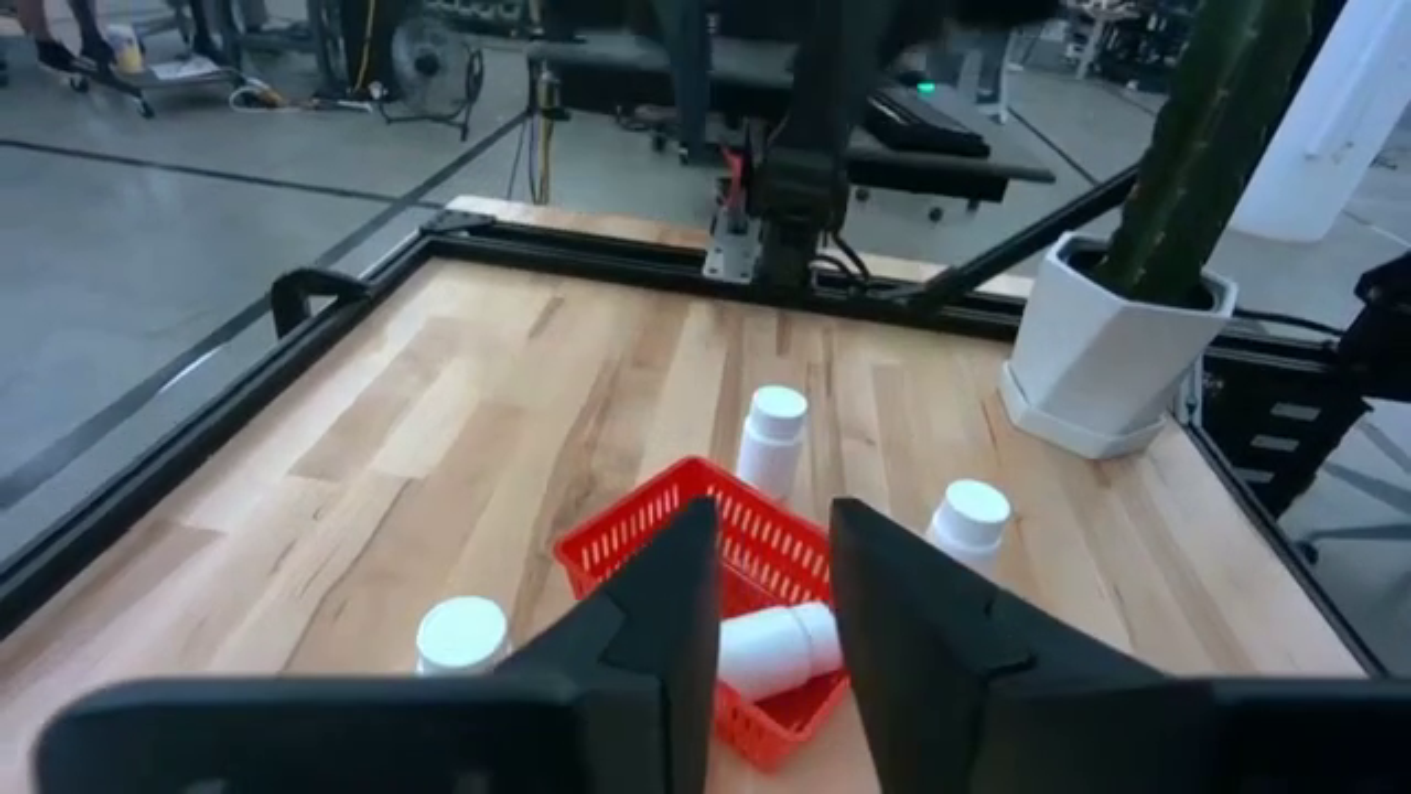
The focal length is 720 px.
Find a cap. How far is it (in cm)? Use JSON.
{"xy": [464, 631], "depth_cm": 29.2}
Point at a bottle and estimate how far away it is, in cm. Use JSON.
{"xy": [772, 440], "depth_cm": 45.6}
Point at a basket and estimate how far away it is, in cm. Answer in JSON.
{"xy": [772, 541], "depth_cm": 40.4}
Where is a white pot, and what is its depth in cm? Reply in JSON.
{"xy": [1110, 349], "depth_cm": 51.2}
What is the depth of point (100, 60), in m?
3.57
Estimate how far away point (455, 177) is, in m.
3.38
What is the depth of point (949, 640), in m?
0.06
